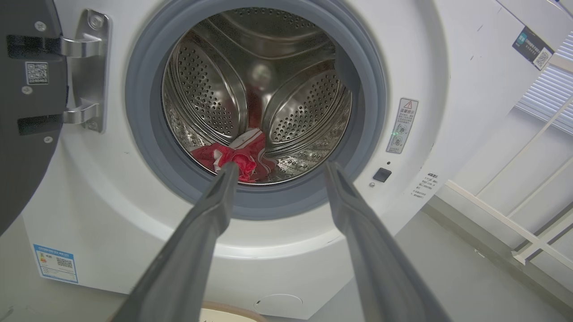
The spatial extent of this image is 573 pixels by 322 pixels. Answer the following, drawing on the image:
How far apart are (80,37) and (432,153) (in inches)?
18.14

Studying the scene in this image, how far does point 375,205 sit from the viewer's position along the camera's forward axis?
0.380 meters

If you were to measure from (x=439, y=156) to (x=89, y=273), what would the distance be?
652mm

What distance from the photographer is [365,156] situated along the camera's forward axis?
0.334m

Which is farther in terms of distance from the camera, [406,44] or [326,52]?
[326,52]

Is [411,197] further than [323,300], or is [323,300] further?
[323,300]

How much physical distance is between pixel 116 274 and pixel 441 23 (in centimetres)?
64.7

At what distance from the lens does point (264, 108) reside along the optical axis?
0.684 meters

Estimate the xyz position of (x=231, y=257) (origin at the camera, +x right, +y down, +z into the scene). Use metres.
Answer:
(-0.099, 0.189, 0.405)

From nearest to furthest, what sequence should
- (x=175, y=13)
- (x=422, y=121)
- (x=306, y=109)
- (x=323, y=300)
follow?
(x=175, y=13), (x=422, y=121), (x=323, y=300), (x=306, y=109)

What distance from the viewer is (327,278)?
0.467m

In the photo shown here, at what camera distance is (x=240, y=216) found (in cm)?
38.3

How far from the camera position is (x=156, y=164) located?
1.049ft

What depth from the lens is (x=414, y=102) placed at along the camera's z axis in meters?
0.296

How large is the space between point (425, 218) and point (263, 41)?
143.2 centimetres

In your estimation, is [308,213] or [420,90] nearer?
[420,90]

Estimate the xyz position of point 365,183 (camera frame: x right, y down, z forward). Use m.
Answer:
(0.133, 0.046, 0.364)

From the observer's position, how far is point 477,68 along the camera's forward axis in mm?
259

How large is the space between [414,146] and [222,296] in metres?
0.481

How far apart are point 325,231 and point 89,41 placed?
1.406 feet

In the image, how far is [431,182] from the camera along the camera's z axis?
348 millimetres

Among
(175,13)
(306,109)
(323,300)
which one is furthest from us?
(306,109)

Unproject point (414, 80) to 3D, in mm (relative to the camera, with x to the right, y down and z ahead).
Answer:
(166, -96, 280)
